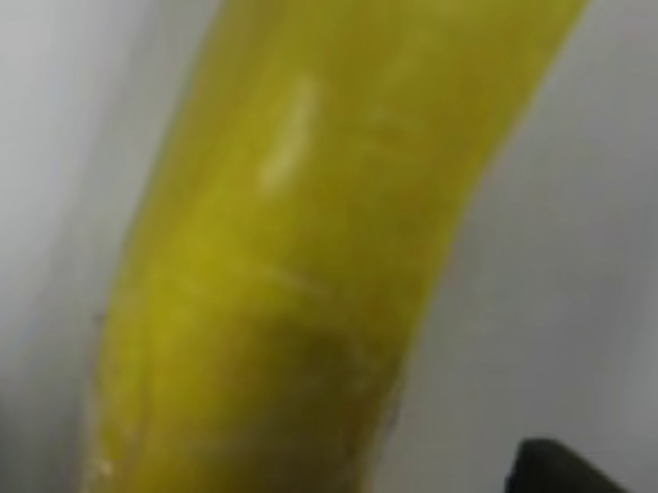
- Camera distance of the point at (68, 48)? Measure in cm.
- 12.2 cm
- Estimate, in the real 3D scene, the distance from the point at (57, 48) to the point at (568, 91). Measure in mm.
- 57 mm
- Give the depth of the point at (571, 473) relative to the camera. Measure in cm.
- 11.2 cm
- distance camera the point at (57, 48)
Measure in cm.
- 12.2 cm
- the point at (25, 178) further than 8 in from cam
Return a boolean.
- False
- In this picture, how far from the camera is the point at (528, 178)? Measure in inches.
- 5.2 in
